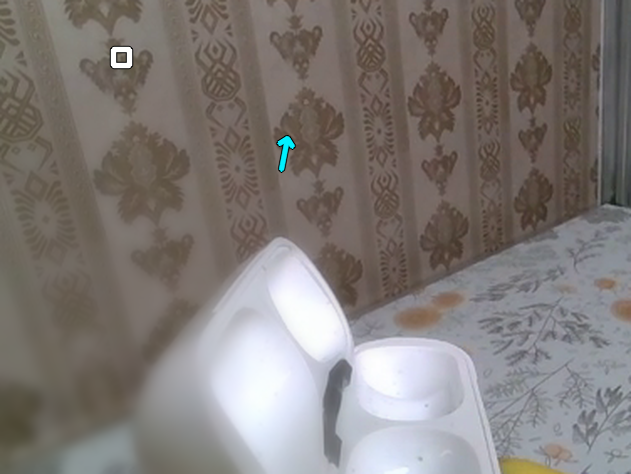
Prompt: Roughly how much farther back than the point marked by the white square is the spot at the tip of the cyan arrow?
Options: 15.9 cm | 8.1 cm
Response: 8.1 cm

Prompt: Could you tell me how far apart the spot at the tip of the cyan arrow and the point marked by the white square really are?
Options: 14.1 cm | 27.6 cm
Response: 14.1 cm

